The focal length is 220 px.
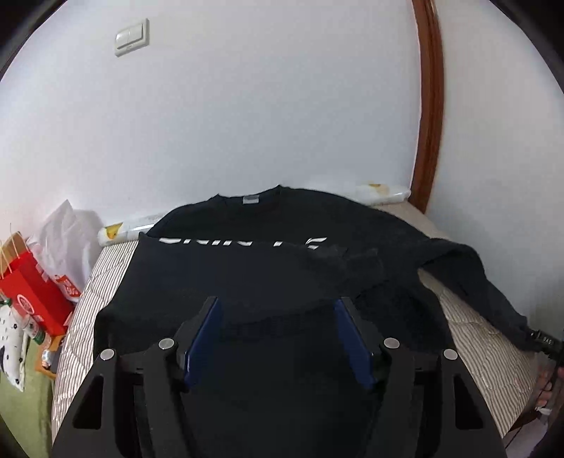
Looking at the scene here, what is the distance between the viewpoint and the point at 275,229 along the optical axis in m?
0.453

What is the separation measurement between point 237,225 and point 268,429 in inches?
15.10

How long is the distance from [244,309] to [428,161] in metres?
0.669

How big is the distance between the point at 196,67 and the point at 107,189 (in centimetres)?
37.2

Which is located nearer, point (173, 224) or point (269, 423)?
point (269, 423)

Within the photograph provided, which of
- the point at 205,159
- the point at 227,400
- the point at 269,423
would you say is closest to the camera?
the point at 269,423

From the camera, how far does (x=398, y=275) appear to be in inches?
12.91

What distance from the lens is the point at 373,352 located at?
68 mm

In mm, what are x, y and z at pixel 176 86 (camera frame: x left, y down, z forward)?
(223, -343, 338)

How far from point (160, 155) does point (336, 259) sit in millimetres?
446

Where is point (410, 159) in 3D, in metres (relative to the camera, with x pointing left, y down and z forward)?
(-0.419, -0.273, 0.561)

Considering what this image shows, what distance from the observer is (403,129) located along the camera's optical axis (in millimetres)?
499

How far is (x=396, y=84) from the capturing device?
0.412 m

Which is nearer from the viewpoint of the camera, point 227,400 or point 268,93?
point 227,400

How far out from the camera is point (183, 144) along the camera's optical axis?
16.65 inches

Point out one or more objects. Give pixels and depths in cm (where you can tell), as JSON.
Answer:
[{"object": "white plastic bag", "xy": [67, 240]}, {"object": "black sweatshirt", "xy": [268, 275], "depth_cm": 35.7}, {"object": "red paper bag", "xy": [32, 292]}, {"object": "striped bed cover", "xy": [102, 282], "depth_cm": 35.1}, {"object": "white wall", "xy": [247, 106], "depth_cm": 40.7}, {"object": "light switch", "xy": [131, 37]}]

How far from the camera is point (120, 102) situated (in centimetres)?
31.3

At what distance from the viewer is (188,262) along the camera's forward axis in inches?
14.92
